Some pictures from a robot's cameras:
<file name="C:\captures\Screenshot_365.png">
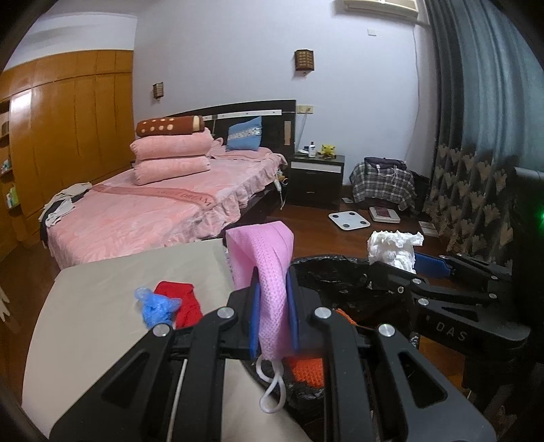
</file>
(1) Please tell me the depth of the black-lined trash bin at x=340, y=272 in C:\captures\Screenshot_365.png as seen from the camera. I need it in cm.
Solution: 46
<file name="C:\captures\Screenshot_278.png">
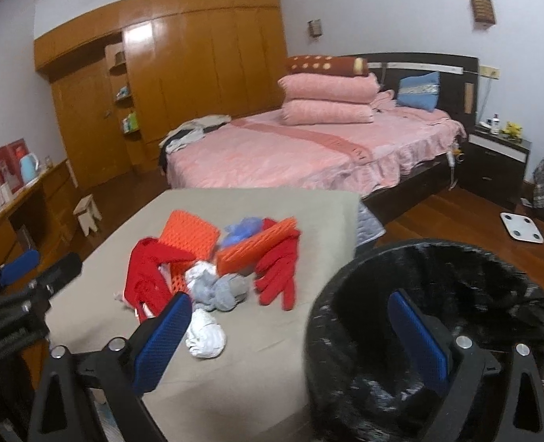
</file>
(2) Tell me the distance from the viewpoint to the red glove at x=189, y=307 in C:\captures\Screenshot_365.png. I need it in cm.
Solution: 34
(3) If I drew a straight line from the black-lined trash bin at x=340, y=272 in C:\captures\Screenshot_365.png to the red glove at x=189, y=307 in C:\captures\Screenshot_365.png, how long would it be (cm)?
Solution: 34
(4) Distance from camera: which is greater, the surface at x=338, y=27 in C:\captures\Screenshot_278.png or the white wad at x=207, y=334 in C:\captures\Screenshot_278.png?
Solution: surface at x=338, y=27 in C:\captures\Screenshot_278.png
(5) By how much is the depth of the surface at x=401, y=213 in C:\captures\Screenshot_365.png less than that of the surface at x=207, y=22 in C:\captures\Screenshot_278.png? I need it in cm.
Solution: 63
